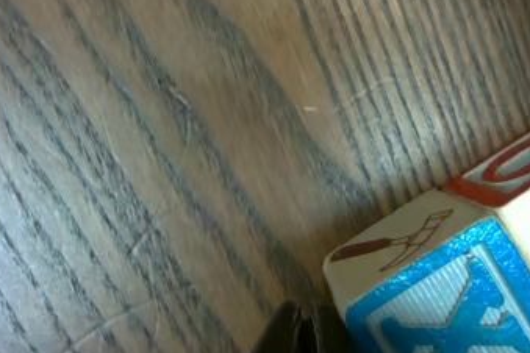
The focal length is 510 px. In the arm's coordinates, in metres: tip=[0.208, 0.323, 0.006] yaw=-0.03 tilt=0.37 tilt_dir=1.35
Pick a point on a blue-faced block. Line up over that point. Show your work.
Blue-faced block: at (455, 328)
Spot straight below the gripper: (297, 299)
Error right in the picture ≈ 0.024 m
Error up in the picture ≈ 0.006 m (measured parallel to the ground, though from here the point appears below the landing spot)
Picture right, in the arm's axes = (cos(yaw), sin(yaw)) = (cos(-0.03), sin(-0.03)) = (1.000, -0.030)
Picture up, in the arm's axes = (-sin(yaw), cos(yaw)) = (0.030, 1.000)
Move = error right * picture right + error up * picture up = 0.024 * (1.000, -0.030) + 0.006 * (0.030, 1.000) = (0.024, 0.005) m
New position = tip + move = (0.208, 0.323) + (0.024, 0.005) = (0.232, 0.328) m
Distance to move = sqrt(0.024^2 + 0.005^2) = 0.025 m
Lined up before moving (within 0.02 m)? 0.025 >= 0.02, so no
